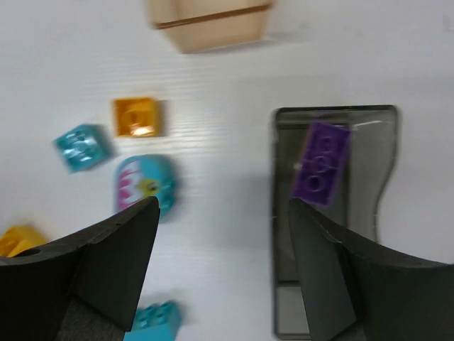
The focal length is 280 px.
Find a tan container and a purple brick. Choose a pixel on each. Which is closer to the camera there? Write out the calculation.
Tan container: at (197, 25), depth ≈ 18.0 cm
Purple brick: at (323, 159), depth ≈ 21.8 cm
Comparison: 18.0 < 21.8
Closer: tan container
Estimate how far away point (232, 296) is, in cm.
25.9
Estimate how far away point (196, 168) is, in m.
0.248
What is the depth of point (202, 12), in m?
0.234
